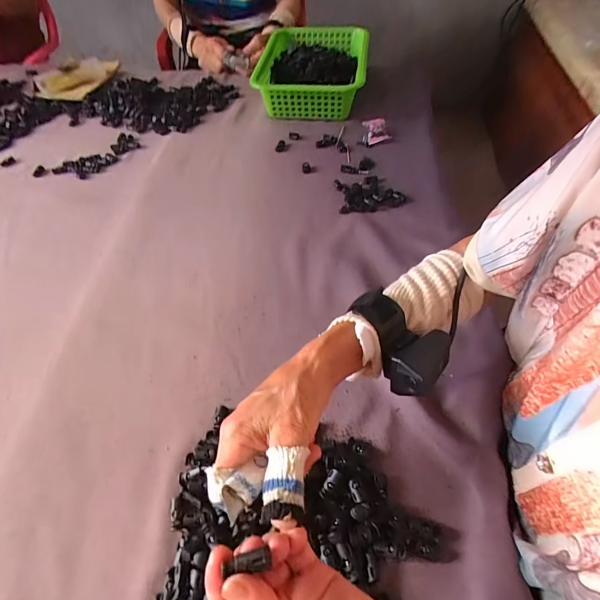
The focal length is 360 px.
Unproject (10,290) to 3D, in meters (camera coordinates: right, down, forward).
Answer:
(-0.417, -0.014, 0.514)

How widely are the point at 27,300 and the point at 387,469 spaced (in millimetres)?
516

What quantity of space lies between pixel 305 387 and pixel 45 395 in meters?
0.343

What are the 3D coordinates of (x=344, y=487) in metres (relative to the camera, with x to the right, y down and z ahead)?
(0.042, 0.174, 0.329)

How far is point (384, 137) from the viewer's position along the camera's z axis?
685mm

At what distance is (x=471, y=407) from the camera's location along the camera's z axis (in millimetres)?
363

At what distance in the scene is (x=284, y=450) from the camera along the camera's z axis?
22.3 cm

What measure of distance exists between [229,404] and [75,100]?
2.725ft

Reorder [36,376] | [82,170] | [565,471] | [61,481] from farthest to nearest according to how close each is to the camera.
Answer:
[82,170], [36,376], [61,481], [565,471]

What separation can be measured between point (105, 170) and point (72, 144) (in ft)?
0.374

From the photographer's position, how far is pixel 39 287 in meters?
0.514

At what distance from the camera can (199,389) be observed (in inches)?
16.02

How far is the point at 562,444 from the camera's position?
0.771 ft

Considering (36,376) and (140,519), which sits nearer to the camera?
(140,519)

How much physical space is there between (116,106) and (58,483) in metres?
0.762

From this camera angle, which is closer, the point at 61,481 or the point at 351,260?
the point at 61,481

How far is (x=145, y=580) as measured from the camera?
312mm

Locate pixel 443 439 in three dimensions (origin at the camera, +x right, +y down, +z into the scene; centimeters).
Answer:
(14.5, 14.1, 35.8)

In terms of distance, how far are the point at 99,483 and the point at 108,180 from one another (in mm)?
528

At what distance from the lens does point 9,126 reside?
749mm

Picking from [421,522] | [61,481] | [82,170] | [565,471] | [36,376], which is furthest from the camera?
[82,170]

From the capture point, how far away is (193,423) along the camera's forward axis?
0.382m

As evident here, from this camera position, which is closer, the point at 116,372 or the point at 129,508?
the point at 129,508
